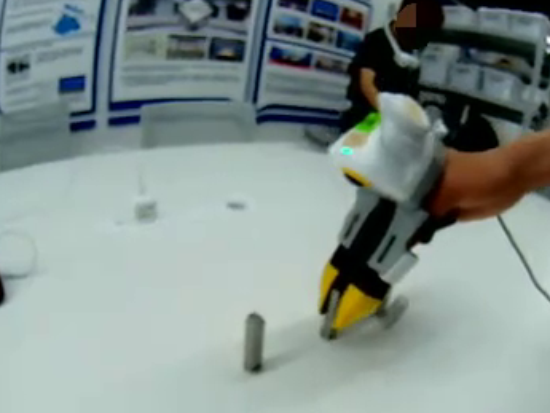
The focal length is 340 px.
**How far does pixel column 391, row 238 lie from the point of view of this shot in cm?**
26.4

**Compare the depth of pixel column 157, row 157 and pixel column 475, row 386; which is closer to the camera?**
pixel column 475, row 386

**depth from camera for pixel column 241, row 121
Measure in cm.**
121.3

